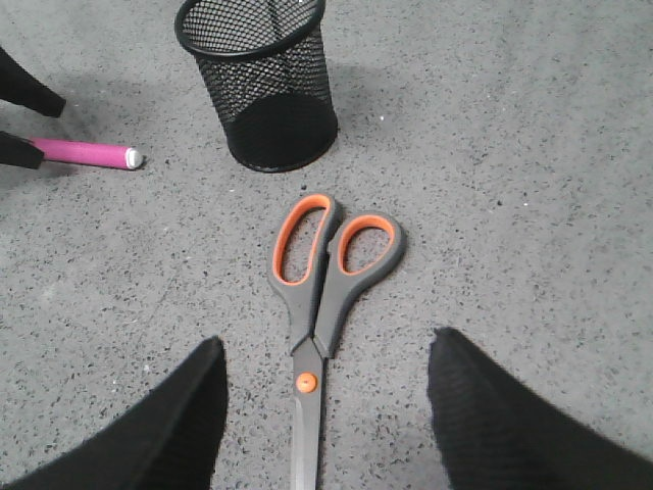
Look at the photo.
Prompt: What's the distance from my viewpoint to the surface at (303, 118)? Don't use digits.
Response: thirty-three centimetres

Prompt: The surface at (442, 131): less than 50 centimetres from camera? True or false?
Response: true

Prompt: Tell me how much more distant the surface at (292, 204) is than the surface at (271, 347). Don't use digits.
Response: four centimetres

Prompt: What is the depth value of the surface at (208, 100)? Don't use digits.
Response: forty-one centimetres

